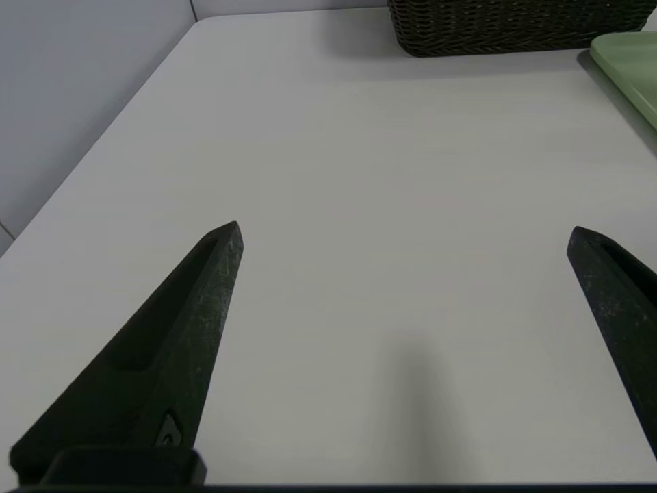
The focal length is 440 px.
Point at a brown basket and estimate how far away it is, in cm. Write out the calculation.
Position in the image: (441, 26)
Edges: (395, 28), (640, 28)
Span in pixels = 640 - 395 = 245 px
Actual span ≈ 23.5 cm
Distance = focal length * actual span / span in pixels = 440 * 23.5 / 245 = 42.2 cm
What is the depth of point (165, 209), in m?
0.284
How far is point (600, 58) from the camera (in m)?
0.380
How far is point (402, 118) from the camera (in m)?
0.349
